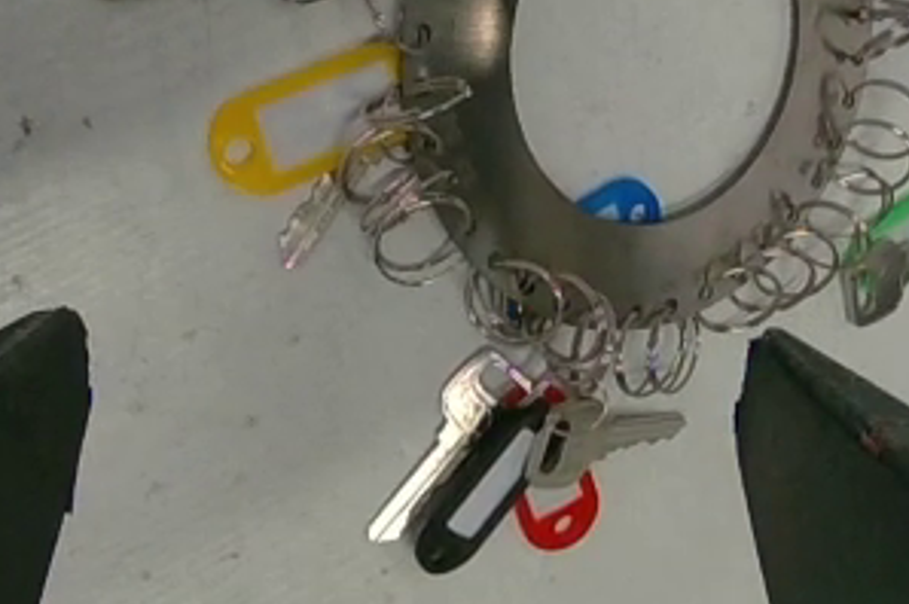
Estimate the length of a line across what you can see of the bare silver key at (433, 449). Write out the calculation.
True size ≈ 5.1 cm
Opposite edges: (369, 530), (505, 361)
Size in pixels = √((505 - 369)² + (530 - 361)²) = 217 px
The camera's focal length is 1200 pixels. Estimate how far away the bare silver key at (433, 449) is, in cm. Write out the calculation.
Depth = focal length · true size / size in pixels = 1200 · 5.1 / 217 = 28.2 cm
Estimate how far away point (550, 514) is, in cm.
30.5
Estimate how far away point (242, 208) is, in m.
0.249
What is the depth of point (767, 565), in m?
0.135
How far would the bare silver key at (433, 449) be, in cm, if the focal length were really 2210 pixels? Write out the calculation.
Depth = focal length · true size / size in pixels = 2210 · 5.1 / 217 = 51.9 cm
